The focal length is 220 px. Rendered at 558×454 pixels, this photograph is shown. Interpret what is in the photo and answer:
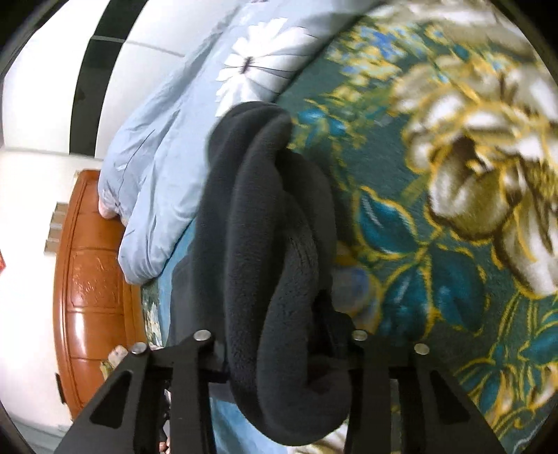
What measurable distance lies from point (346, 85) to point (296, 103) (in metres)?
0.069

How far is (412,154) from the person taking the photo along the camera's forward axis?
0.116 m

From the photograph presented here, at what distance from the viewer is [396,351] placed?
0.070 m

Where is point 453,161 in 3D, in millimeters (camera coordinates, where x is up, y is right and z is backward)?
(48, 108, -93)

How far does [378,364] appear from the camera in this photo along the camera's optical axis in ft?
0.200

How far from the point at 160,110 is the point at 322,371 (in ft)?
3.078

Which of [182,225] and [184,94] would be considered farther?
[184,94]

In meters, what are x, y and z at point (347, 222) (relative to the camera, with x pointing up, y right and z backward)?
(0.013, 0.052, -0.155)

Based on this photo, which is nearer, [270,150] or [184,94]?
[270,150]

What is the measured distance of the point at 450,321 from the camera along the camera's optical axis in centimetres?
8.8

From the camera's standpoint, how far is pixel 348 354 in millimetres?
75

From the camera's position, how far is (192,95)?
0.446 m

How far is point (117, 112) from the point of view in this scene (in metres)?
1.021

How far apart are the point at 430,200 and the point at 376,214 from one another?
0.041 meters

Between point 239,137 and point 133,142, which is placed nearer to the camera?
point 239,137

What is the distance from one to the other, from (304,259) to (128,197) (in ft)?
3.230

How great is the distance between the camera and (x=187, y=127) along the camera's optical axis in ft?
1.407
